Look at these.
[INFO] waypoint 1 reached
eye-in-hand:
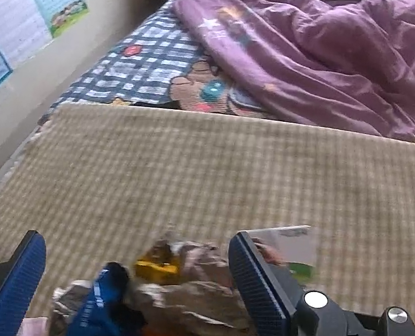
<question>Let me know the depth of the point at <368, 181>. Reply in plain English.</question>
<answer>Looks like 263 millimetres.</answer>
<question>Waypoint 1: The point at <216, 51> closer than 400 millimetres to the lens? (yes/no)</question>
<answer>No.</answer>
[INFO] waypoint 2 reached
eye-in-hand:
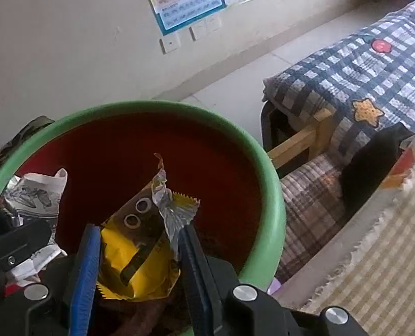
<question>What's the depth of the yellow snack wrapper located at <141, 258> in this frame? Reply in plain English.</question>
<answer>About 121 millimetres from the camera.</answer>
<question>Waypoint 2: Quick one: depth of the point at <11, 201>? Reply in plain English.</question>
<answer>Looks like 158 millimetres.</answer>
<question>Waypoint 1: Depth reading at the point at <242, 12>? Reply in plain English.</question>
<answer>The camera is 1150 millimetres from the point at <242, 12>.</answer>
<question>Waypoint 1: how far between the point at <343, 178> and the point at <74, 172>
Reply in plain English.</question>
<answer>I get 273 millimetres.</answer>
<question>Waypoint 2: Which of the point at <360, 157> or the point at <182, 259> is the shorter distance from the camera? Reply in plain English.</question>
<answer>That would be the point at <182, 259>.</answer>
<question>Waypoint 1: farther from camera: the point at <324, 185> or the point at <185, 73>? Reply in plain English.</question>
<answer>Farther: the point at <185, 73></answer>
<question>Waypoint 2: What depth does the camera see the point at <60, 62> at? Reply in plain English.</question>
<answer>The point at <60, 62> sits about 1209 millimetres away.</answer>
